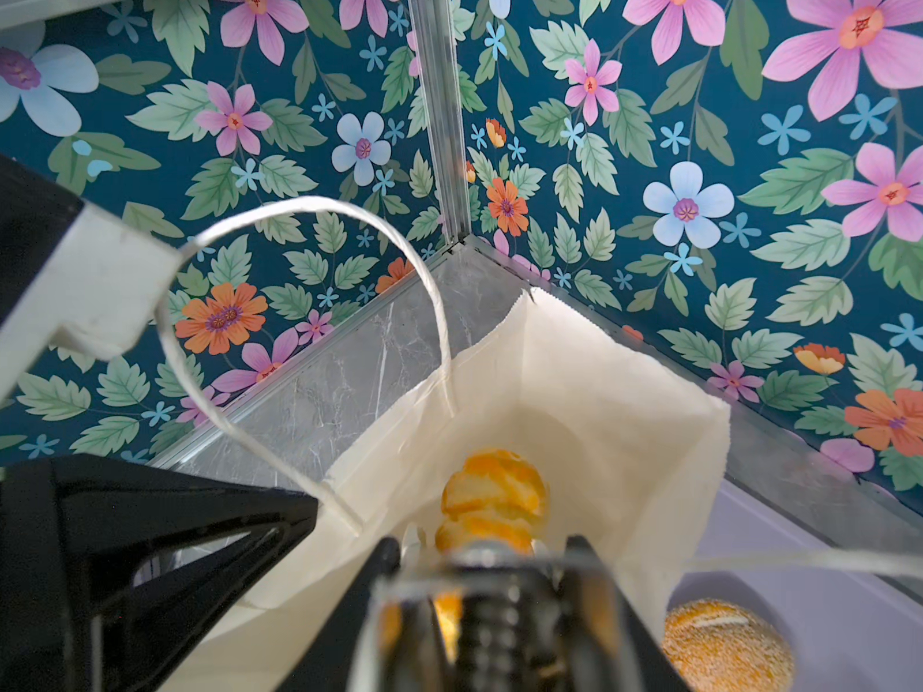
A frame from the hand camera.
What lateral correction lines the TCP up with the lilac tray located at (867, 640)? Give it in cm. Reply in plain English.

The arm's lateral step to align the jaws with the lilac tray located at (867, 640) is 32.7 centimetres to the right.

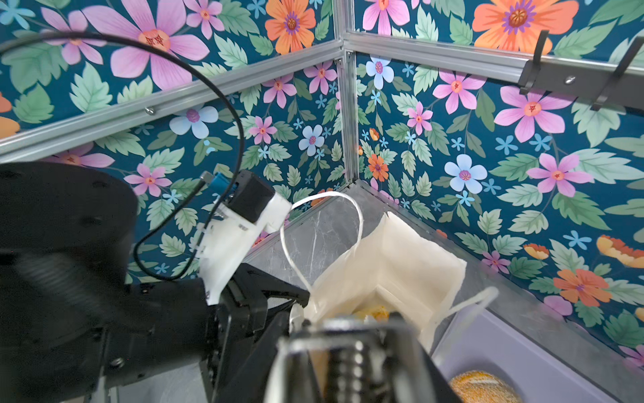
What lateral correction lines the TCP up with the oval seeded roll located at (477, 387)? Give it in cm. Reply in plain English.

The arm's lateral step to align the jaws with the oval seeded roll located at (477, 387) is 21.5 centimetres to the right.

